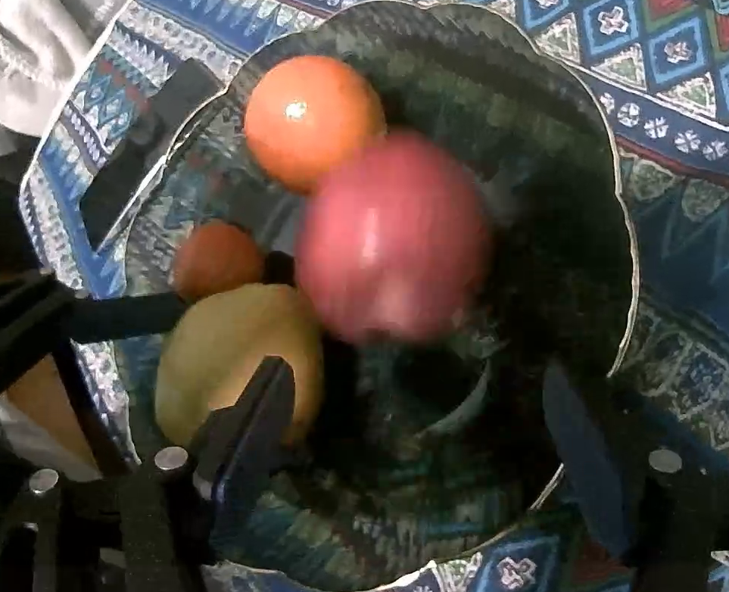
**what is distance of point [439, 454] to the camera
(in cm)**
about 18cm

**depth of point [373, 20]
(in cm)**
about 20cm

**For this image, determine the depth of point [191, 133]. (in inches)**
about 12in

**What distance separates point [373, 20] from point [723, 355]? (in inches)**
about 8in

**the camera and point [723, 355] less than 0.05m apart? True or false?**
false

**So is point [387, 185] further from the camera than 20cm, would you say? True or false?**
false

